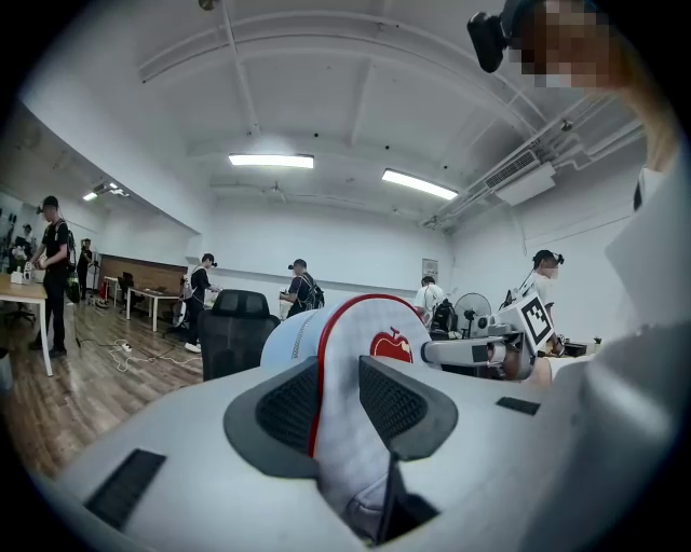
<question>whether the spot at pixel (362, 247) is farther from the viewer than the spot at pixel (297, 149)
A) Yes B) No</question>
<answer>A)</answer>
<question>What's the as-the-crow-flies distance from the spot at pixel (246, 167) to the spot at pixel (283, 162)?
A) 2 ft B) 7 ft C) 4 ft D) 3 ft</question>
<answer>C)</answer>
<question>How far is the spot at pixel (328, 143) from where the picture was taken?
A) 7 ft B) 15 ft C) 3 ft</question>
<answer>A)</answer>
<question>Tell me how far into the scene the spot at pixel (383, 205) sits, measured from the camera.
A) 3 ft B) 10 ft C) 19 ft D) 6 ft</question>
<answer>B)</answer>
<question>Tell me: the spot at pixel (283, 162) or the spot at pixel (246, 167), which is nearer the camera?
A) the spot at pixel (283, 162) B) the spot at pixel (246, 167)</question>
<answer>A)</answer>
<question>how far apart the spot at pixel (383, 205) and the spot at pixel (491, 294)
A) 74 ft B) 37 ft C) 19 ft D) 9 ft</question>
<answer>D)</answer>
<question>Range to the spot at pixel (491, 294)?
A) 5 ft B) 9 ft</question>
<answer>B)</answer>
